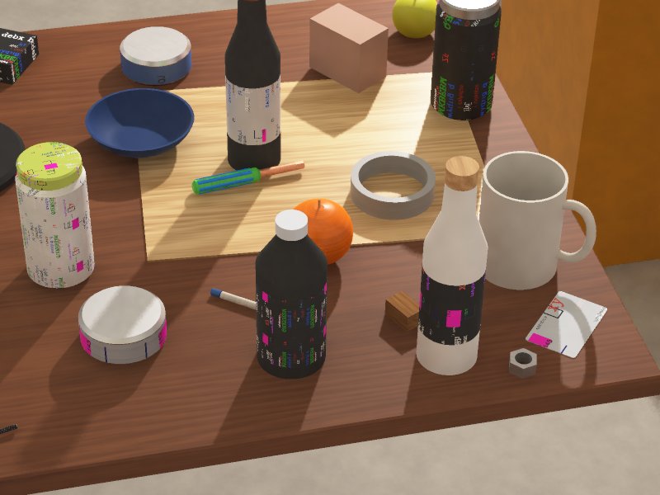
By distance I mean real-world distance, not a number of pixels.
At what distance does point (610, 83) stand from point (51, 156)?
4.539 ft

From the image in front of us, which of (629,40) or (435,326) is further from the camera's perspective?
(629,40)

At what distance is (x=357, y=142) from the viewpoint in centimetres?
190.5

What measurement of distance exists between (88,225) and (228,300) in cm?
16.1

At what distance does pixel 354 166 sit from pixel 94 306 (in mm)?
357

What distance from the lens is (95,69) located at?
2015 mm

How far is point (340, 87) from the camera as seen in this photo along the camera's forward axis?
78.37 inches

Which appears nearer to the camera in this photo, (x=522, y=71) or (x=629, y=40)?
(x=629, y=40)

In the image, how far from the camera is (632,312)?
2.969m

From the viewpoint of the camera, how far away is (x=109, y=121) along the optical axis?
6.264 feet

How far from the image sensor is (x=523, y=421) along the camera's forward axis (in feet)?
9.035

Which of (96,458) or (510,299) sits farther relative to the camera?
(510,299)

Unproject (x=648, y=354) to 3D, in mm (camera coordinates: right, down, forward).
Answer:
(315, 105, 1643)

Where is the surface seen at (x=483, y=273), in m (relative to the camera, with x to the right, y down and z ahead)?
(0.143, 0.024, 1.552)

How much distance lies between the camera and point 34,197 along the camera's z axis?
1.624m

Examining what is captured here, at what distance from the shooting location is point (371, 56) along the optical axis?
6.450 ft

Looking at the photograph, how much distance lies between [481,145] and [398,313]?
0.325 m
